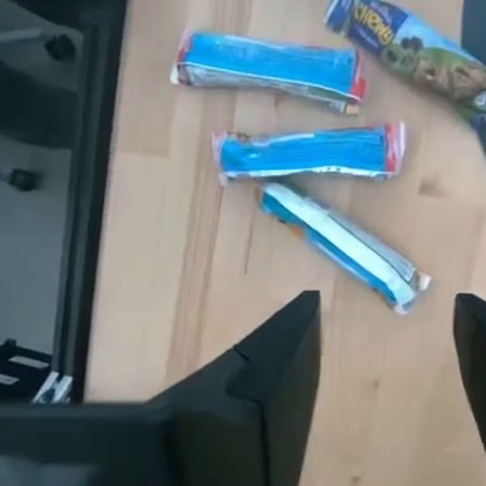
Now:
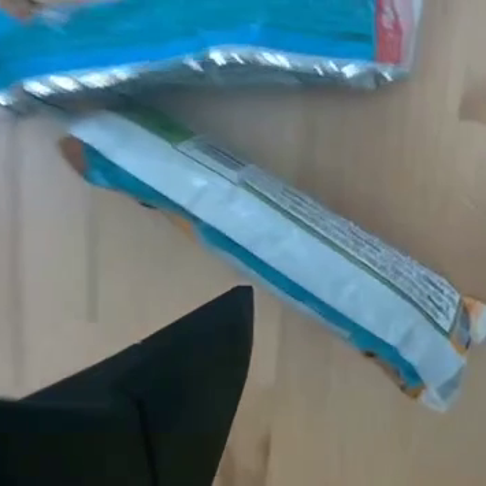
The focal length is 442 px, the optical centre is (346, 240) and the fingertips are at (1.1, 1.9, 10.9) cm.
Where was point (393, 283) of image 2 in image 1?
[388, 260]
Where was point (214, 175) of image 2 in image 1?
[318, 211]
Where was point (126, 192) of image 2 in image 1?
[277, 215]
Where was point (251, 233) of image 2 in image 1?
[331, 235]
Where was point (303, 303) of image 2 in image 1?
[348, 265]
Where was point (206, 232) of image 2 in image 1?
[312, 233]
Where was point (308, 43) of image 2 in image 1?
[359, 164]
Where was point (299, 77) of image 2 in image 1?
[353, 175]
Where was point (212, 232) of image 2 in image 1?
[315, 233]
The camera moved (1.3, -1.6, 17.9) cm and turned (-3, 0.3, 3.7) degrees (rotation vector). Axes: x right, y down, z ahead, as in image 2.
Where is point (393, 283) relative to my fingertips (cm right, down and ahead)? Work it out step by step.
In image 1: (388, 260)
Lens distortion: small
With the camera's turn undone = (388, 260) rotated by (3, -0.3, -3.7) degrees = (386, 234)
Disparity in y = 234 − 283 = -49 px
Pixels from centre = 234 − 240 = -6 px
Depth = (focal length × move down − pixels from centre × move ahead) / disparity = (442 × (-1.6) − (-6) × 17.9) / (-49) = (-707.2 − (-107.4)) / (-49) = -599.8 / (-49) = 12.2 cm
Right of the camera = (x − centre x) × depth / focal length = (393 − 346) × 12.2 / 442 = 1.3 cm
Down from the camera = (y − centre y) × depth / focal length = (283 − 240) × 12.2 / 442 = 1.2 cm
Offset = (right, down, depth) − fingertips = (1.3, 1.2, 12.2) − (1.1, 1.9, 10.9) = (0.2, -0.7, 1.3) cm
Would the fingertips close on that exact spot? maybe
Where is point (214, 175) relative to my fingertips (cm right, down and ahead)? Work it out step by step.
In image 1: (318, 211)
Lens distortion: small
With the camera's turn undone = (318, 211) rotated by (3, -0.3, -3.7) degrees = (313, 190)
Disparity in x = 313 − 214 = 99 px
Pixels from centre = 313 − 346 = -33 px
Depth = (focal length × move right − pixels from centre × move ahead) / disparity = (442 × 1.3 − (-33) × 17.9) / 99 = (574.6 − (-590.7)) / 99 = 1165.3 / 99 = 11.8 cm
Right of the camera = (x − centre x) × depth / focal length = (214 − 346) × 11.8 / 442 = -3.5 cm
Down from the camera = (y − centre y) × depth / focal length = (175 − 240) × 11.8 / 442 = -1.7 cm
Offset = (right, down, depth) − fingertips = (-3.5, -1.7, 11.8) − (1.1, 1.9, 10.9) = (-4.6, -3.6, 0.9) cm
Would the fingertips close on that exact spot? no
